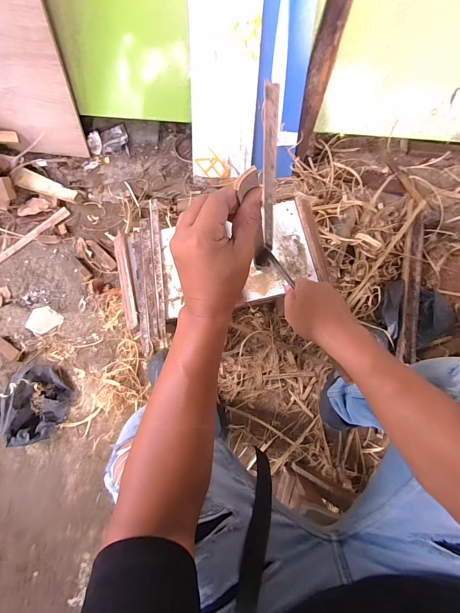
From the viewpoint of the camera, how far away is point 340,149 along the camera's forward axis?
89.2 cm

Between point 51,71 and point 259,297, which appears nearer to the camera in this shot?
point 259,297

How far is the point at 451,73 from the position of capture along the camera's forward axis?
0.70 meters

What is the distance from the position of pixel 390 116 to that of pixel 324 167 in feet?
0.65

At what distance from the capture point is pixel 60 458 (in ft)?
2.56

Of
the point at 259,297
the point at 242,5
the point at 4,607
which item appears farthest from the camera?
the point at 4,607

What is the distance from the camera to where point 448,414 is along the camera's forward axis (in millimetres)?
277

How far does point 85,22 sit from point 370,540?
1230 millimetres

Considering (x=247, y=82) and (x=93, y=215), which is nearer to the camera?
(x=247, y=82)

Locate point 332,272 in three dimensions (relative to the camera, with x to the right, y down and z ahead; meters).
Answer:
(0.270, -0.090, 0.754)

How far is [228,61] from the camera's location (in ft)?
2.40

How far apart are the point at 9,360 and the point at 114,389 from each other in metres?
0.35

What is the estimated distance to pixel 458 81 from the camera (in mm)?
707

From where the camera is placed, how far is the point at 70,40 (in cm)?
76.3

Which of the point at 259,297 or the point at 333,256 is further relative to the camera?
the point at 333,256

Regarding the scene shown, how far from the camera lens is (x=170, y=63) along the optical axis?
0.83 meters

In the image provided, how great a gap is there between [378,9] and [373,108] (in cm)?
19.2

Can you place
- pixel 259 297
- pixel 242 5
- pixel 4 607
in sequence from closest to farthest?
1. pixel 259 297
2. pixel 242 5
3. pixel 4 607

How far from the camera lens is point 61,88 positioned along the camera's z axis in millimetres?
787

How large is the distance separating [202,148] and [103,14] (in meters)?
0.39

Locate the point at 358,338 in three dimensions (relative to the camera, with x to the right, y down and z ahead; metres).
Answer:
(0.148, 0.037, 0.331)

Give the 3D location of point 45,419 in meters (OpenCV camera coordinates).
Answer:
(-0.497, 0.303, 0.772)

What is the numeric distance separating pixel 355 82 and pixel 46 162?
0.94 meters
